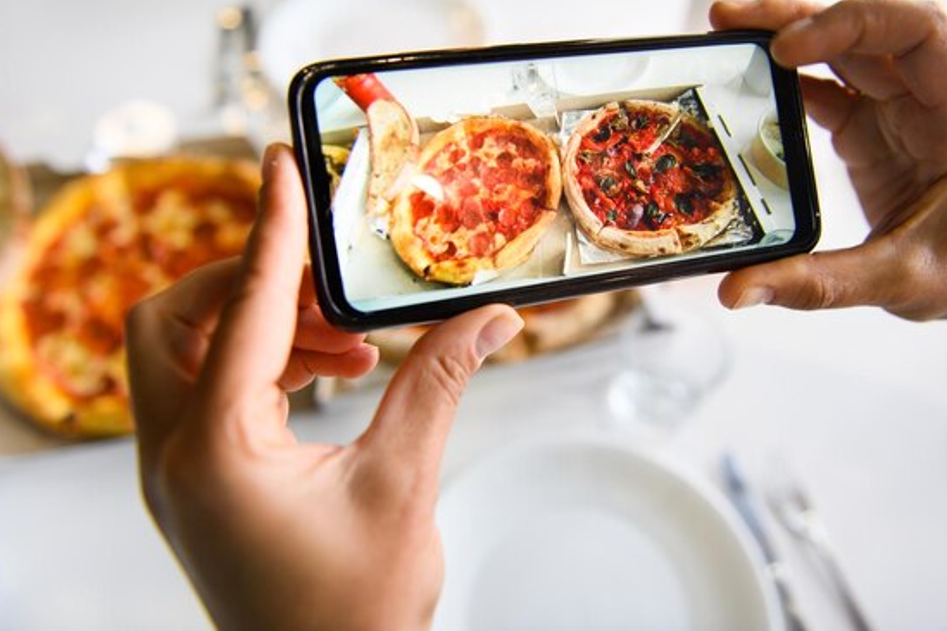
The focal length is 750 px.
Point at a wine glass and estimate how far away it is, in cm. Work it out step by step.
Position in the image: (666, 362)
Opposite edges: (640, 428), (692, 300)
Span in pixels = √((692 − 640)² + (428 − 300)²) = 138 px
Actual span ≈ 10.1 cm
Depth = focal length × actual span / span in pixels = 750 × 10.1 / 138 = 54.9 cm
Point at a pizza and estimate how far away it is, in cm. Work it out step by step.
Position in the image: (107, 280)
Opposite edges: (11, 400), (207, 159)
Span in pixels = √((207 − 11)² + (400 − 159)²) = 311 px
Actual span ≈ 25.0 cm
Depth = focal length × actual span / span in pixels = 750 × 25.0 / 311 = 60.3 cm
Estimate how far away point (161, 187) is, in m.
0.624
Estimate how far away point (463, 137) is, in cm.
38.1
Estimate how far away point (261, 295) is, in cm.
32.1
